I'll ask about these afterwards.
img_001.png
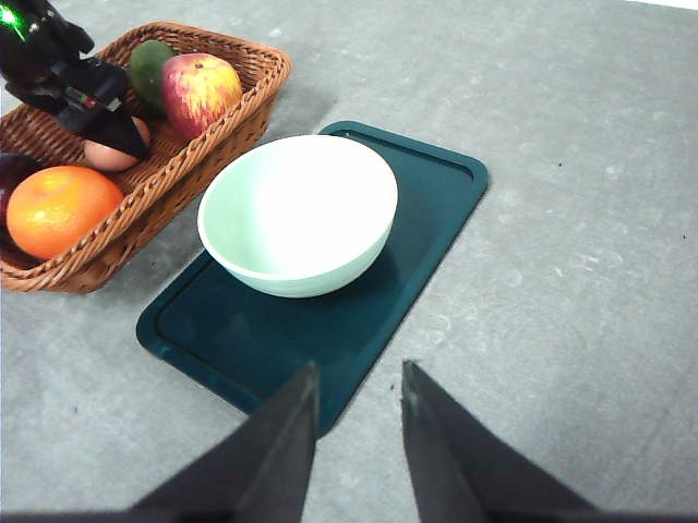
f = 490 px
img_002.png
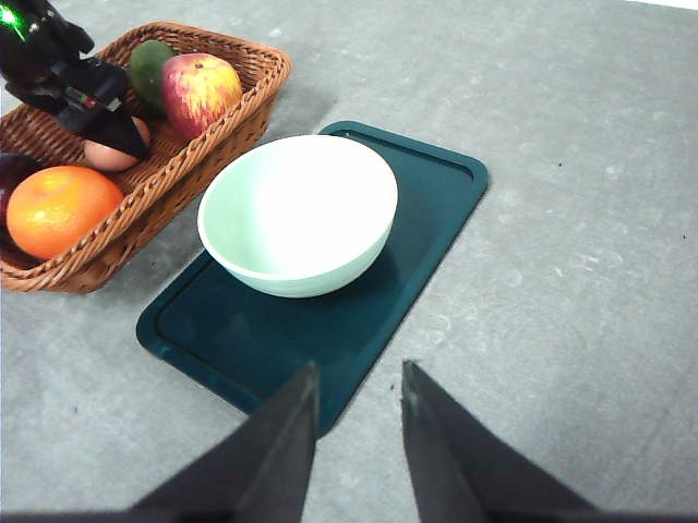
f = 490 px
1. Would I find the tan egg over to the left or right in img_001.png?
Left.
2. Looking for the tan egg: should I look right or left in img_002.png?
Left.
